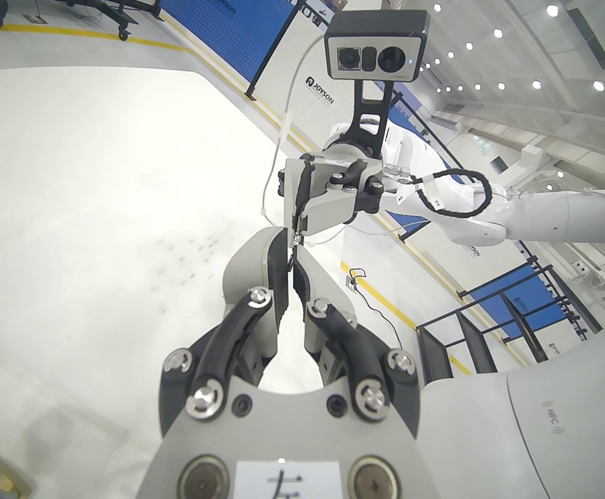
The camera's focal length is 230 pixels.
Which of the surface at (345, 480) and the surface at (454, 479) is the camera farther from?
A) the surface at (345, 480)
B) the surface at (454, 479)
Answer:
B
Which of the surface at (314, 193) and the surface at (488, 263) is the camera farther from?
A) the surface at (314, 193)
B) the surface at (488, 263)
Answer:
B
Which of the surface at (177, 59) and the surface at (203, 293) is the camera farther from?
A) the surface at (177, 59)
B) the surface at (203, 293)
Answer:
A
